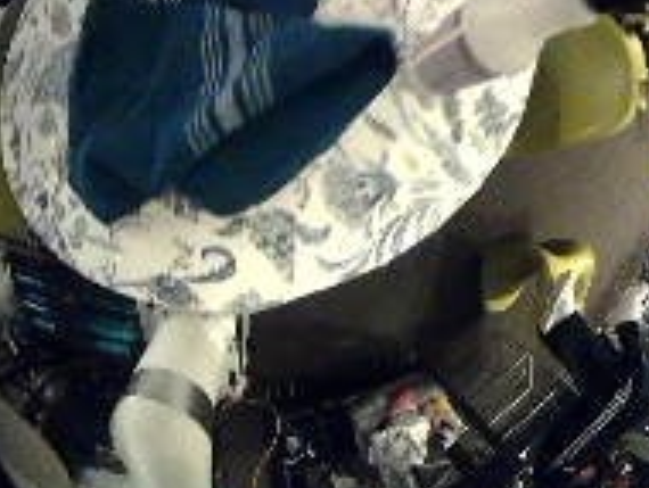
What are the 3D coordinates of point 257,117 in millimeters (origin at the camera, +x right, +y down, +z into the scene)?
(-56, -96, 191)

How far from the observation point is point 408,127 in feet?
0.915

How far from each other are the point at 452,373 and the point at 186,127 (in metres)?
2.034

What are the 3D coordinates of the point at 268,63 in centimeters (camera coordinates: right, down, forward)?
(-4.7, -12.4, 16.0)

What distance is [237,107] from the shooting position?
171 mm

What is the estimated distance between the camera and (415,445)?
1043 mm

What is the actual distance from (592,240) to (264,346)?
290.8 centimetres

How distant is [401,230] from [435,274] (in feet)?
3.761

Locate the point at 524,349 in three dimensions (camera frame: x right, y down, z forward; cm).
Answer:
(171.8, 102.8, 177.6)

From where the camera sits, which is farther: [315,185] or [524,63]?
[315,185]

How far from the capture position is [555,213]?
1420 mm

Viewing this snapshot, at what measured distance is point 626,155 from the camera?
4.866ft

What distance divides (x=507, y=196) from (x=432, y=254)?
65.2 cm

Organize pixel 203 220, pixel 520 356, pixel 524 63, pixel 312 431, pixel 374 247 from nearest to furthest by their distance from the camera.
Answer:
1. pixel 524 63
2. pixel 203 220
3. pixel 374 247
4. pixel 312 431
5. pixel 520 356

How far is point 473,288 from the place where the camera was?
141.5cm

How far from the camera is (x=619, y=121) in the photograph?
30.4cm

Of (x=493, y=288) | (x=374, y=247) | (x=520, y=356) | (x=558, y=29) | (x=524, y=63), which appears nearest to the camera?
(x=558, y=29)

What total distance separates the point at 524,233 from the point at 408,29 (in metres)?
1.720

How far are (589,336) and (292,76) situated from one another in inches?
57.96

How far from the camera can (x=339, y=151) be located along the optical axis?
276 millimetres

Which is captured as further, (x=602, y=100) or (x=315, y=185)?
(x=602, y=100)

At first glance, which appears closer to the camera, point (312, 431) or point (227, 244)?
point (227, 244)

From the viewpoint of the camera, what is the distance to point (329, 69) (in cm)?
16.6
